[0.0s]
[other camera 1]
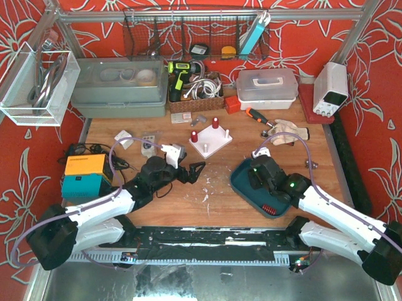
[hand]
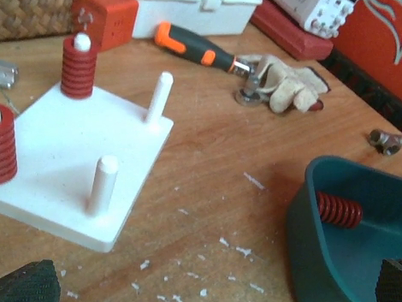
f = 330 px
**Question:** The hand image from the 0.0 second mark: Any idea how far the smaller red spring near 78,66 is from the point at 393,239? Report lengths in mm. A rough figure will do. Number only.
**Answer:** 375

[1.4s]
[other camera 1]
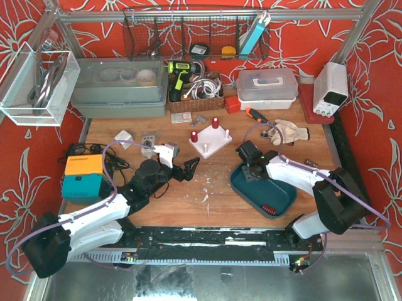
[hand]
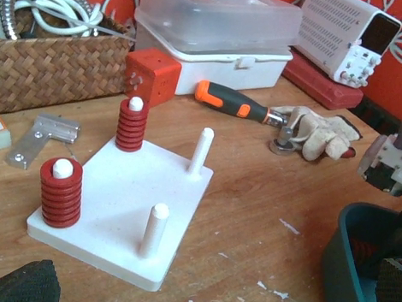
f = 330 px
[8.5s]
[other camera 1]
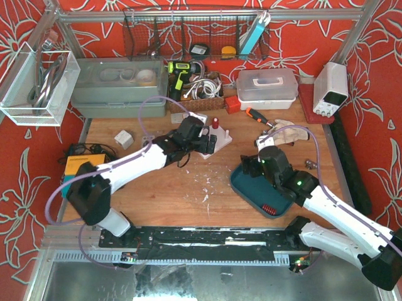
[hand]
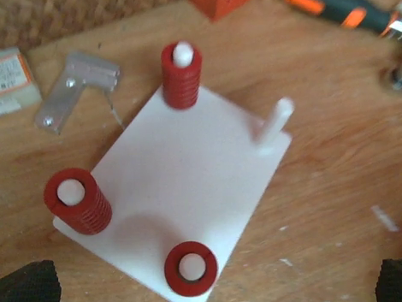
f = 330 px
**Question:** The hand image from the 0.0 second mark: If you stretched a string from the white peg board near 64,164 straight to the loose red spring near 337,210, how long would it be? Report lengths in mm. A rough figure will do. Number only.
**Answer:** 257

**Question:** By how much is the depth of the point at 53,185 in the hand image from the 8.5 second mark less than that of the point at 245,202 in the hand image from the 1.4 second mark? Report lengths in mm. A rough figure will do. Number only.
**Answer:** 191

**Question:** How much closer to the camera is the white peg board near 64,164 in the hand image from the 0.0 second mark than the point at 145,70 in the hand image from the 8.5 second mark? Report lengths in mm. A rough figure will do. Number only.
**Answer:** 43

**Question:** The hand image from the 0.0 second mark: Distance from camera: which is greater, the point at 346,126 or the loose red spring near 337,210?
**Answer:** point at 346,126

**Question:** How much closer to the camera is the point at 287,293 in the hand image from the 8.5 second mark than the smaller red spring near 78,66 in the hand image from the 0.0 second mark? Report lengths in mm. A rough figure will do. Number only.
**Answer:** 60

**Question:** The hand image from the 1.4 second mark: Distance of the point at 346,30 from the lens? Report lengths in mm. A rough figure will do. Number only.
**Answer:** 631

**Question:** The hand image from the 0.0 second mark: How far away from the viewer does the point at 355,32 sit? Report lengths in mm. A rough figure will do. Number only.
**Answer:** 691

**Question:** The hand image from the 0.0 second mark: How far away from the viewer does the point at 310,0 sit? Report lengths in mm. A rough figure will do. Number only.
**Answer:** 604

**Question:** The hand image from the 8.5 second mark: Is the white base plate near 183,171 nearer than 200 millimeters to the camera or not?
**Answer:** no

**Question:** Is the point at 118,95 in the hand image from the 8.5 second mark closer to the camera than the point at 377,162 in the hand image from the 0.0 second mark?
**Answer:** yes

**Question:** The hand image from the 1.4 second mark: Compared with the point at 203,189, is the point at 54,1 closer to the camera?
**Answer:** no

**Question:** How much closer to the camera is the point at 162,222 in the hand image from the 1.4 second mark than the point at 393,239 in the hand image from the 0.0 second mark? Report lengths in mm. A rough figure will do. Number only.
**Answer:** 118

